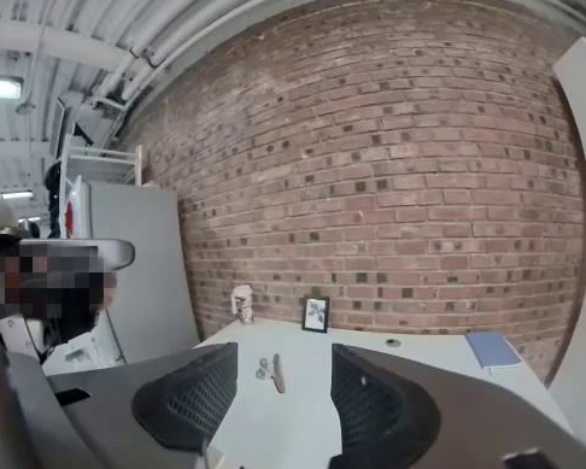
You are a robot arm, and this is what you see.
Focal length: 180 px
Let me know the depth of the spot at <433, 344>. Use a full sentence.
Measured from the camera, the spot at <433, 344> is 496 mm away.
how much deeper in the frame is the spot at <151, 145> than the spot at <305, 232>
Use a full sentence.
The spot at <151, 145> is farther from the camera than the spot at <305, 232> by 440 mm.
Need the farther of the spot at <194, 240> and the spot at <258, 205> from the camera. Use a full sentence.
Depth comparison of the spot at <194, 240> and the spot at <258, 205>: the farther is the spot at <194, 240>.
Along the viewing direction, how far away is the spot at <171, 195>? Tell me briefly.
The scene depth at the spot at <171, 195> is 926 mm.
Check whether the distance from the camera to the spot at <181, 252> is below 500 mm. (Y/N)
N
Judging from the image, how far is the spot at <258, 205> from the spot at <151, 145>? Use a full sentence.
In the real scene, the spot at <258, 205> and the spot at <151, 145> are separated by 1203 mm, point to point.
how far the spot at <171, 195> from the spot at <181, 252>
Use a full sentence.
The distance from the spot at <171, 195> to the spot at <181, 252> is 335 mm.
